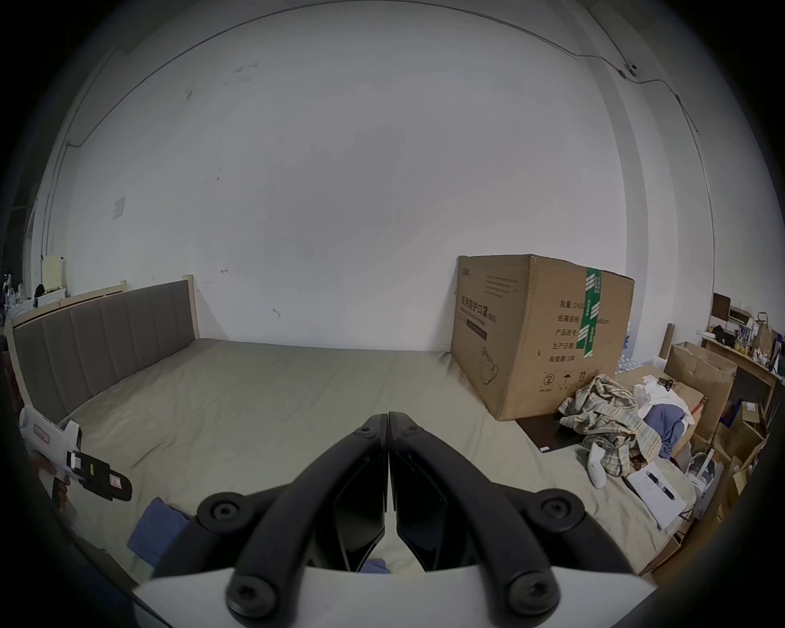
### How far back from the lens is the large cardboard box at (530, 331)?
56.2 cm from the camera.

